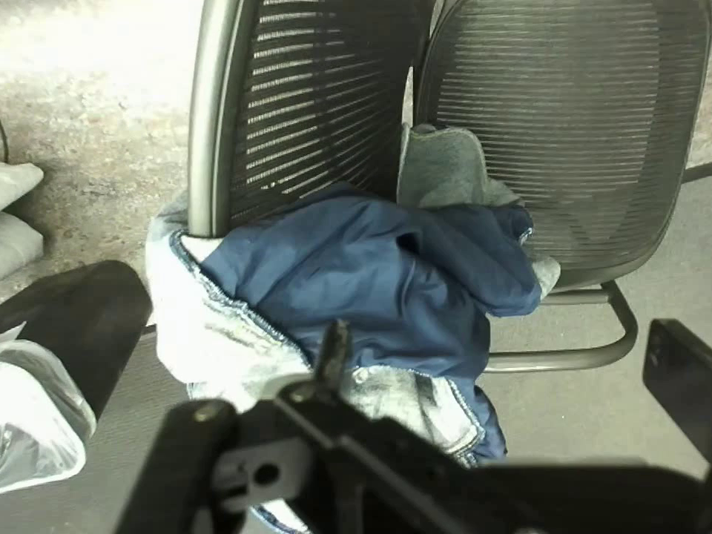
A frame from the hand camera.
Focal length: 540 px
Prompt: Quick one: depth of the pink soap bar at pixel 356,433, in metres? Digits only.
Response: Pink soap bar not visible

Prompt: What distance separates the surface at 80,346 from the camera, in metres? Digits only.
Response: 1.181

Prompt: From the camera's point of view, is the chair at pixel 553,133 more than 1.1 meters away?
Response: No

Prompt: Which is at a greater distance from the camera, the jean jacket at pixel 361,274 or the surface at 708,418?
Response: jean jacket at pixel 361,274

